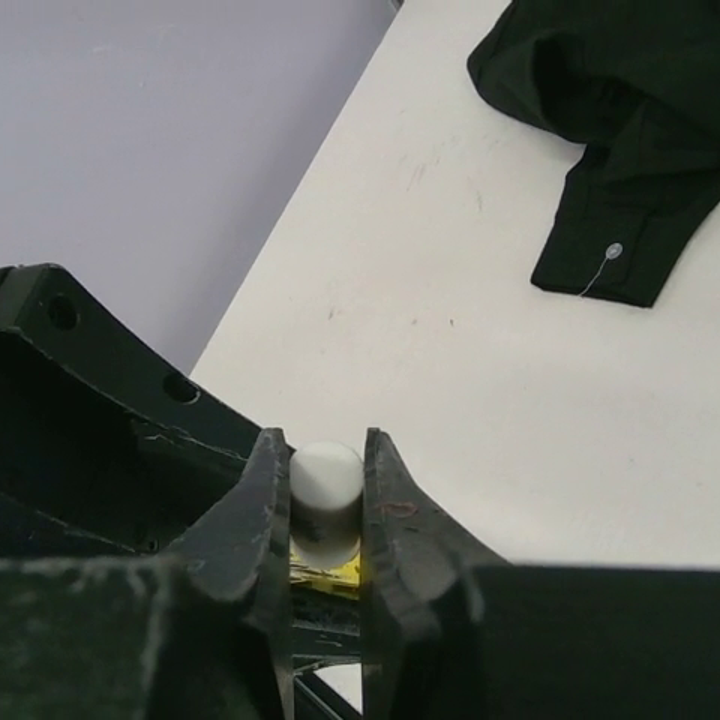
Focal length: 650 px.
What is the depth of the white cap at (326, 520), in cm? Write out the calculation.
Real size ≈ 2.5 cm
Opposite edges: (325, 441), (328, 569)
Apparent size = √((328 - 325)² + (569 - 441)²) = 128 px
Distance = focal length × real size / apparent size = 650 × 2.5 / 128 = 12.7 cm
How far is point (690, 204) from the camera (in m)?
0.410
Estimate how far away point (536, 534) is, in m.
0.390
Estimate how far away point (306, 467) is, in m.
0.122
